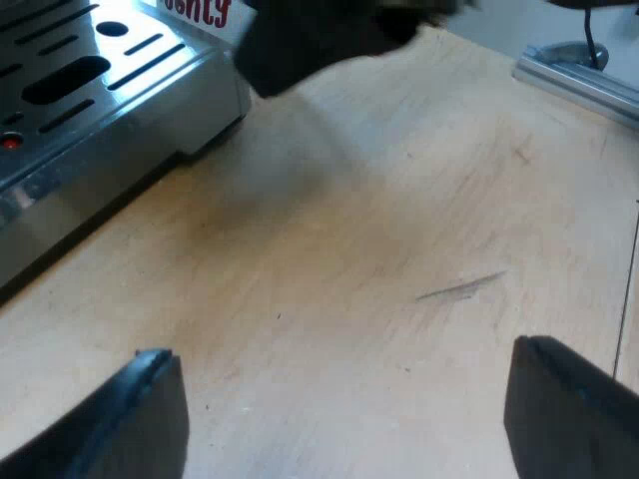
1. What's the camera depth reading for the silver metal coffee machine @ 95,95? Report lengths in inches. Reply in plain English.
The silver metal coffee machine @ 95,95 is at a depth of 12.5 in.
